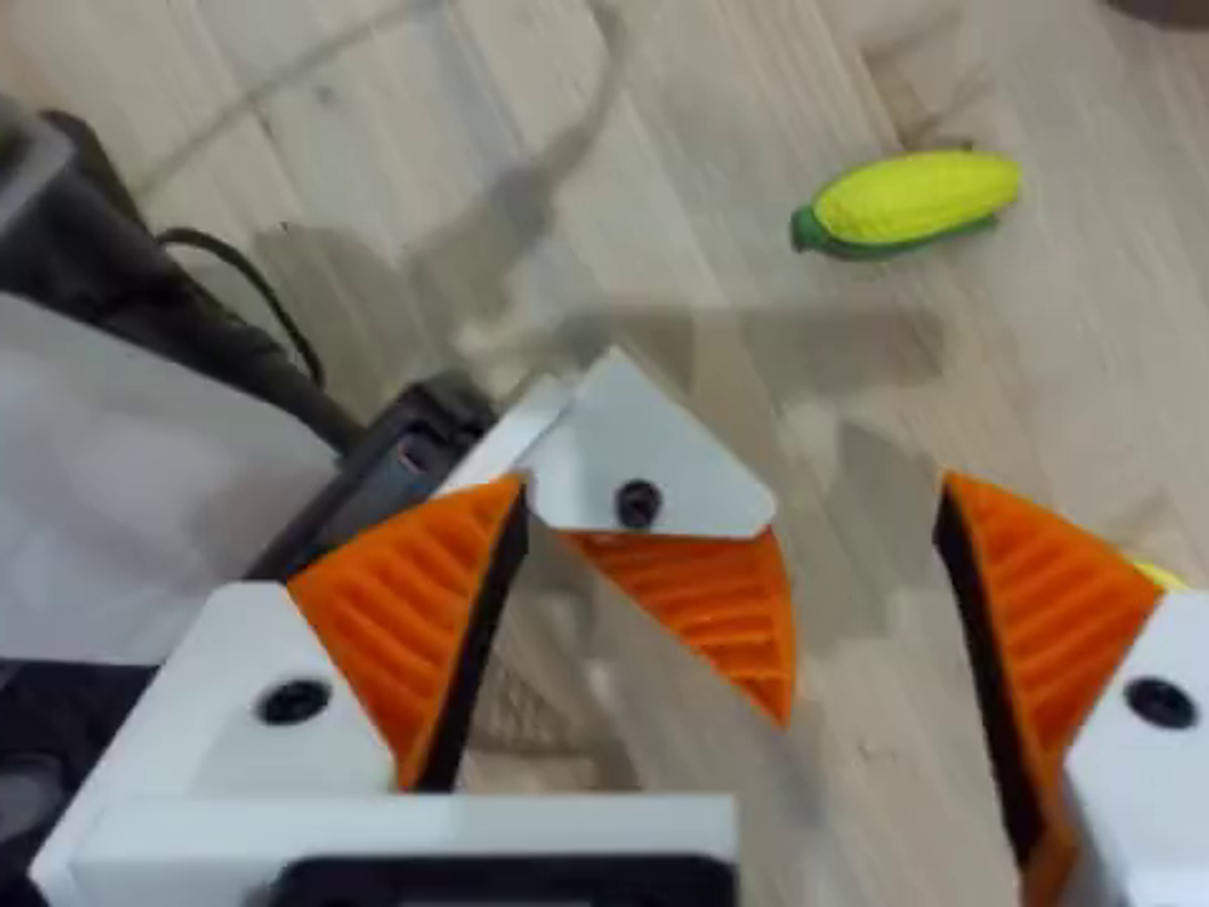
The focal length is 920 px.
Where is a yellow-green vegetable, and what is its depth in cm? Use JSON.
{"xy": [908, 205], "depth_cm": 34.8}
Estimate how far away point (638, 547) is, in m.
0.22
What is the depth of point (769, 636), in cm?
22.7
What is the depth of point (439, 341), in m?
0.38
